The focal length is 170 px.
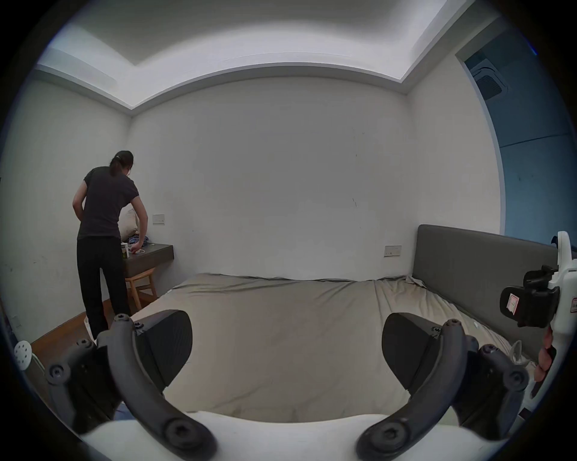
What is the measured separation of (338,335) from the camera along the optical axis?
2.230 feet

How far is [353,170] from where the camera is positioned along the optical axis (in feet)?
4.123

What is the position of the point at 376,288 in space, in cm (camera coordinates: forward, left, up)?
(115.2, -66.9, -44.3)

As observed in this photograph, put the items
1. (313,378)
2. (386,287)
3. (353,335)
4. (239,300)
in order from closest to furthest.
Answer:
1. (313,378)
2. (353,335)
3. (239,300)
4. (386,287)

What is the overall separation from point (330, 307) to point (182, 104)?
226.3 cm

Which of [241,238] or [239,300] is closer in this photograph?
[239,300]

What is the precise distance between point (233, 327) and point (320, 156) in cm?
130.4

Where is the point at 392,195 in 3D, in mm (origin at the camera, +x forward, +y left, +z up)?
(1261, -876, 301)

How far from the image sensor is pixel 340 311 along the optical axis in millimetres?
892

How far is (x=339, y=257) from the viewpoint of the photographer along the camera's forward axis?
133.8 cm

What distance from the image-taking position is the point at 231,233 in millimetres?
1358

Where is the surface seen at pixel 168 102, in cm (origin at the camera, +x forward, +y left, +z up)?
(122.8, 136.0, 145.9)

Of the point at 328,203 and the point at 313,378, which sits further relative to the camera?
the point at 328,203

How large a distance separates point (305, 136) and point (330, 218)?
2.290 feet

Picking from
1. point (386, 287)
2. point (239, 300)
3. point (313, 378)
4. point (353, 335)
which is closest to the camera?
point (313, 378)

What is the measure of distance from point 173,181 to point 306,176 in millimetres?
1229

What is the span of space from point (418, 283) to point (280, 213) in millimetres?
1298

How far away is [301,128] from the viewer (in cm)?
123.6

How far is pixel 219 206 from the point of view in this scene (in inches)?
52.68

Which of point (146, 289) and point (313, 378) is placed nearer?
point (313, 378)

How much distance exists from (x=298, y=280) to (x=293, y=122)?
1316 mm

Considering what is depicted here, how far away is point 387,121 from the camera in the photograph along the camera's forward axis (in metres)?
1.182

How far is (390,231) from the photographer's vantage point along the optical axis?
1294mm
